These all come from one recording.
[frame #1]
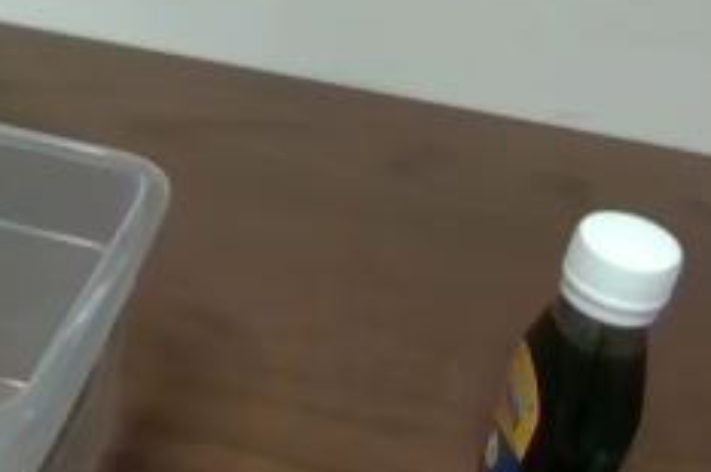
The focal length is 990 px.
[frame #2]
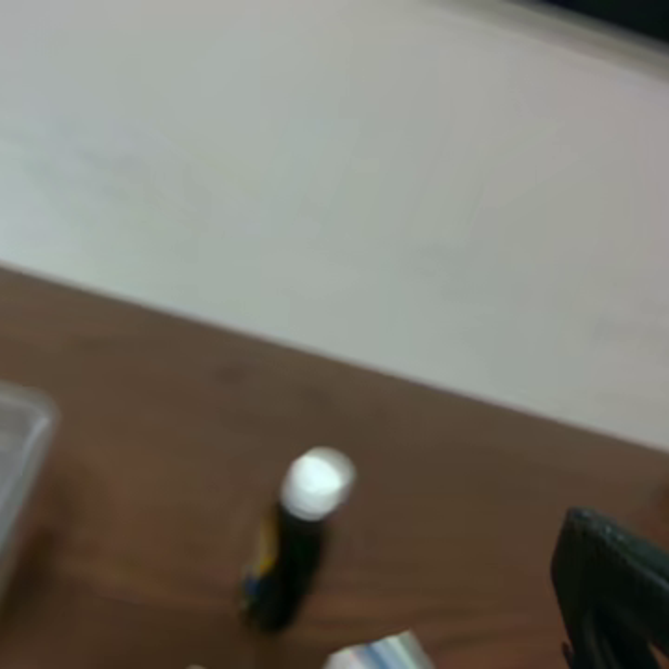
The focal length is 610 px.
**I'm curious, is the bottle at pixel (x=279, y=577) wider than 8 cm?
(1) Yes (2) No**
(2) No

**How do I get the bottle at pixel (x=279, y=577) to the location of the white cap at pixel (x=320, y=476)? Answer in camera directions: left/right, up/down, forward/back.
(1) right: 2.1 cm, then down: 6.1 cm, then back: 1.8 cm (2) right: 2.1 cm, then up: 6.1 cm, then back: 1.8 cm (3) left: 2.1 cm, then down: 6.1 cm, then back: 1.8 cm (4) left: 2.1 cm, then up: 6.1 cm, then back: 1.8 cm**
(2) right: 2.1 cm, then up: 6.1 cm, then back: 1.8 cm

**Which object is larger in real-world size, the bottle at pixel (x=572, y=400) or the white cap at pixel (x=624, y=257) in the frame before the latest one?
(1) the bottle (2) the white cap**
(1) the bottle

